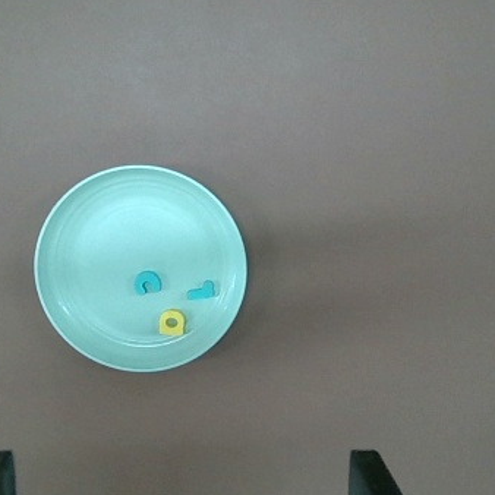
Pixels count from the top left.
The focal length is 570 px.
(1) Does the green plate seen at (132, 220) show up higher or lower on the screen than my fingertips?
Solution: higher
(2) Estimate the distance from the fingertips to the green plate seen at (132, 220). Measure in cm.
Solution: 39.5 centimetres
